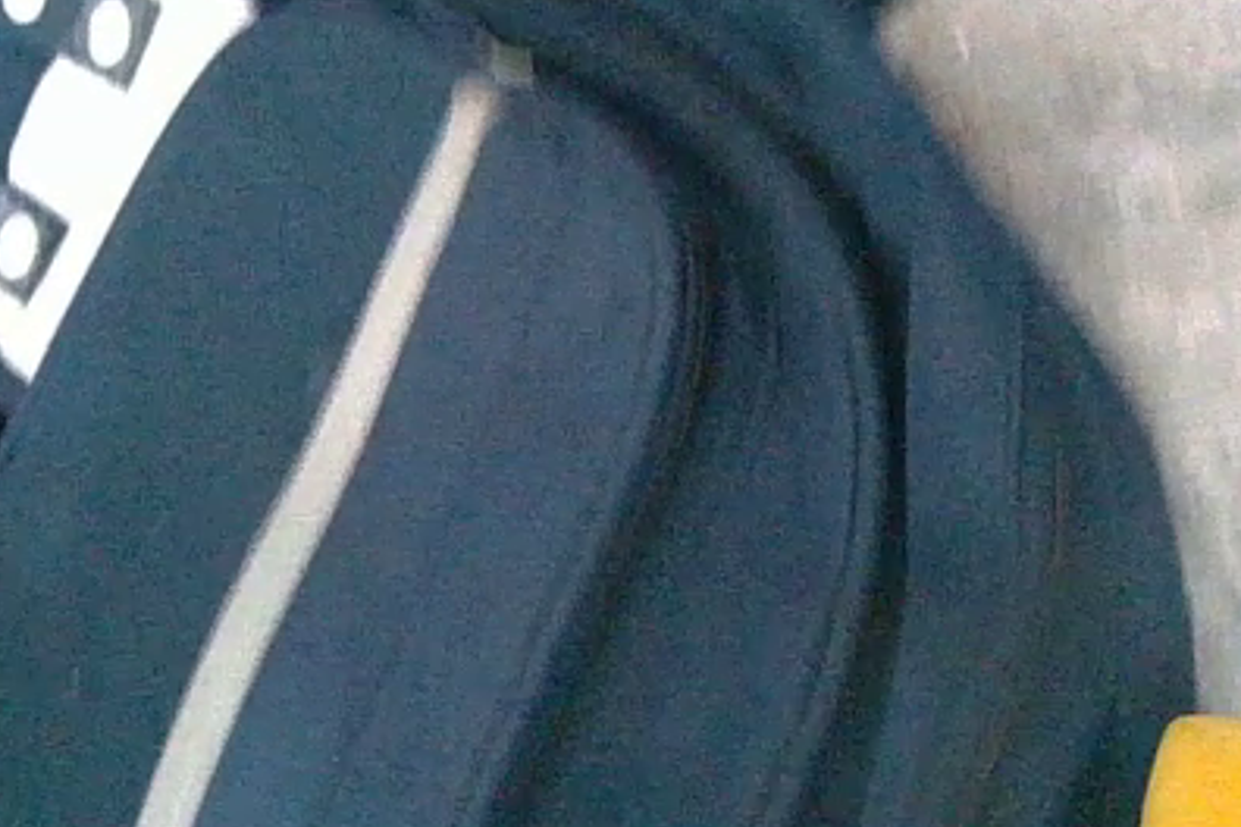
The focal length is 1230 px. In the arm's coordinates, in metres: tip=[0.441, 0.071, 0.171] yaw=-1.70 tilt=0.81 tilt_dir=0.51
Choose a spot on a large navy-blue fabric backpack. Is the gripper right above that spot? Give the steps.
Large navy-blue fabric backpack: at (465, 509)
Where the gripper would land: (925, 665)
Gap right in the picture ≈ -0.065 m
Gap up in the picture ≈ 0.025 m
Picture right, in the arm's axes = (cos(yaw), sin(yaw)) = (cos(-1.70), sin(-1.70)) = (-0.129, -0.992)
Picture up, in the arm's axes = (-sin(yaw), cos(yaw)) = (0.992, -0.129)
Move = gap right × picture right + gap up × picture up = -0.065 × (-0.129, -0.992) + 0.025 × (0.992, -0.129) = (0.033, 0.061) m
Goal = tip + move = (0.441, 0.071) + (0.033, 0.061) = (0.474, 0.132) m
Length of the move = √(0.033² + 0.061²) = 0.069 m
Lined up (within 0.02 m)? 0.069 ≥ 0.02, so no
